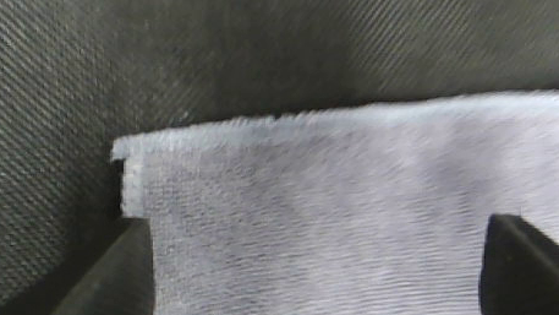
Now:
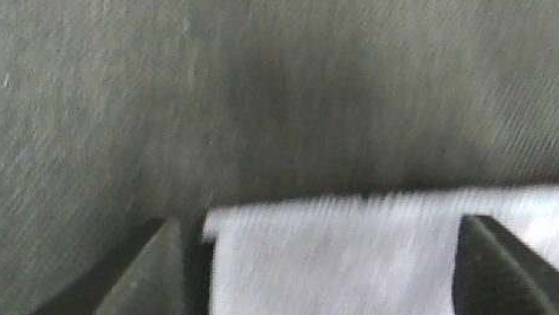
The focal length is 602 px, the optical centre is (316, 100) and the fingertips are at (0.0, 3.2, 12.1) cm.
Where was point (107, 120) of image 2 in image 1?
[79, 33]
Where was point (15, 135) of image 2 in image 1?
out of view
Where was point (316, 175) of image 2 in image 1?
[293, 96]
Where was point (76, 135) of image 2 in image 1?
[48, 46]
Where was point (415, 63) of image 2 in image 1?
out of view
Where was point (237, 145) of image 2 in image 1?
[214, 65]
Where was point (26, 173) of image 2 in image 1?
out of view
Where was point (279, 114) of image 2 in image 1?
[257, 36]
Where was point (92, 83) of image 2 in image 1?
out of view
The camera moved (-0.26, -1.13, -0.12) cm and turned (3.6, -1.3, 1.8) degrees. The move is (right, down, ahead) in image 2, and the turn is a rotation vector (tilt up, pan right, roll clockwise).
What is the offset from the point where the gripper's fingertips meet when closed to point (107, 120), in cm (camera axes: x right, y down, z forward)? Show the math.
Same point in image 1: (79, 33)
Lens distortion: small
Without the rotation = (79, 33) rotated by (-3.6, 1.3, -1.8) degrees = (94, 79)
Parallax in y = 79 − 120 = -41 px
Pixels from centre = 79 − 100 = -21 px
Depth = (focal length × move down − pixels from centre × move ahead) ÷ parallax = (602 × (-1.13) − (-21) × (-0.12)) ÷ (-41) = (-680.26 − 2.52) ÷ (-41) = -682.78 ÷ (-41) = 16.7 cm
Right of the camera = (x − centre x) × depth ÷ focal length = (107 − 316) × 16.7 ÷ 602 = -5.8 cm
Down from the camera = (y − centre y) × depth ÷ focal length = (120 − 100) × 16.7 ÷ 602 = 0.6 cm
Offset = (right, down, depth) − fingertips = (-5.8, 0.6, 16.7) − (0.0, 3.2, 12.1) = (-5.8, -2.6, 4.6) cm
Between the fingers? no
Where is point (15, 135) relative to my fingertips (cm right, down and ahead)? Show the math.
Same point in image 1: out of view, so can't triangulate
Depth by eye ≈ 16.5 cm
Right of the camera = (x − centre x) × depth ÷ focal length = (15 − 316) × 16.5 ÷ 602 = -8.2 cm
Down from the camera = (y − centre y) × depth ÷ focal length = (135 − 100) × 16.5 ÷ 602 = 1.0 cm
Offset = (right, down, depth) − fingertips = (-8.2, 1.0, 16.5) − (0.0, 3.2, 12.1) = (-8.2, -2.2, 4.4) cm
Between the fingers? no
